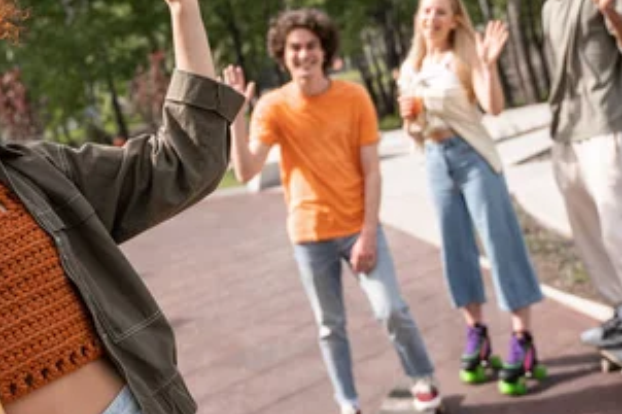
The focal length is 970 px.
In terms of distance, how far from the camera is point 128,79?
113 ft

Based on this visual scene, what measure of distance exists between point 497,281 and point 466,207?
42cm

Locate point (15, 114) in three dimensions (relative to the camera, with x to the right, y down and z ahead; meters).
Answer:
(-6.53, -2.05, 21.39)

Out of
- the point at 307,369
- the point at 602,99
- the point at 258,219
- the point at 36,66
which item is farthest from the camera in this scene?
the point at 36,66

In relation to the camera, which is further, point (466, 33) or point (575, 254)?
point (575, 254)

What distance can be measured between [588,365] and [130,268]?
3411mm

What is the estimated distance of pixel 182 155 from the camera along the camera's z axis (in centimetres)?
210

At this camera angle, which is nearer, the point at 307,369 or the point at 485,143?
the point at 485,143

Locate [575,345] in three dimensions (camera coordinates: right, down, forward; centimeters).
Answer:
(141, 74, 521)

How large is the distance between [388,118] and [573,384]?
2639cm

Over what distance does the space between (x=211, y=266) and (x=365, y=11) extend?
22.3 m

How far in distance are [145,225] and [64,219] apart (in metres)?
0.26

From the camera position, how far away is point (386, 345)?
5.90 meters

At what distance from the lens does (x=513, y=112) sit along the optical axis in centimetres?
2005

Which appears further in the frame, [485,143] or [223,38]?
[223,38]

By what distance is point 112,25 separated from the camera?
3241cm

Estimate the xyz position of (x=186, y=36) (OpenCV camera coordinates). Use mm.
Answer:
(-275, -377, 2138)

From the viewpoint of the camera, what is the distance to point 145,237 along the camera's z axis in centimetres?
1367

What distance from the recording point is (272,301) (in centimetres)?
778

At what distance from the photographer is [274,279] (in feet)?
28.5

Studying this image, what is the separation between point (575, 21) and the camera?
4395mm

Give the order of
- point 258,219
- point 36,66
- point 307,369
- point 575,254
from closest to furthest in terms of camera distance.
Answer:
point 307,369, point 575,254, point 258,219, point 36,66

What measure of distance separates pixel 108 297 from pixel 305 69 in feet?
8.53
